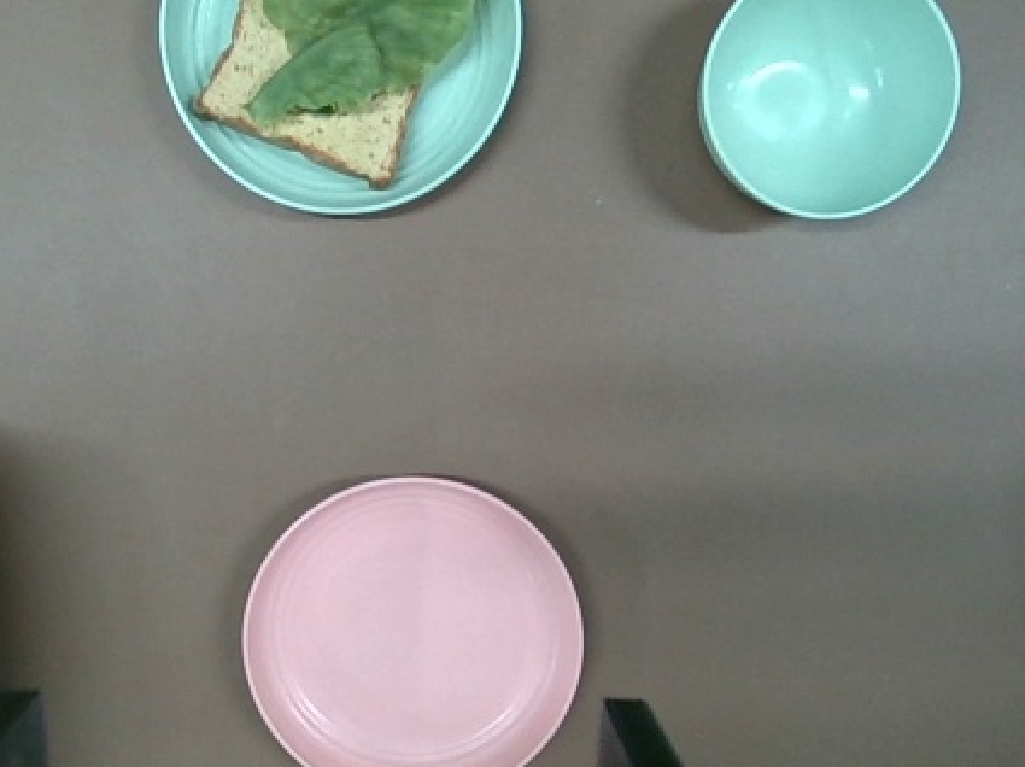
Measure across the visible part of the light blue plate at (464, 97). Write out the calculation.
True size ≈ 19.9 cm
Edges: (160, 27), (522, 27)
Size in pixels = 522 - 160 = 362 px
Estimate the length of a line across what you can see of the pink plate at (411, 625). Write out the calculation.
True size ≈ 20.1 cm
Edges: (244, 640), (582, 640)
Size in pixels = 582 - 244 = 338 px
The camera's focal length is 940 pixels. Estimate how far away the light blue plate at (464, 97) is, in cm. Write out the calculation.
Depth = focal length · true size / size in pixels = 940 · 19.9 / 362 = 51.7 cm
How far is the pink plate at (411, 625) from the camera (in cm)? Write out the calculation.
Depth = focal length · true size / size in pixels = 940 · 20.1 / 338 = 55.9 cm
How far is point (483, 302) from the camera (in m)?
0.548
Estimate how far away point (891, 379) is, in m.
0.552
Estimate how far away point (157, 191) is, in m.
0.542
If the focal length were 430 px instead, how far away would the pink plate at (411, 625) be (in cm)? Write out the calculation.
Depth = focal length · true size / size in pixels = 430 · 20.1 / 338 = 25.6 cm
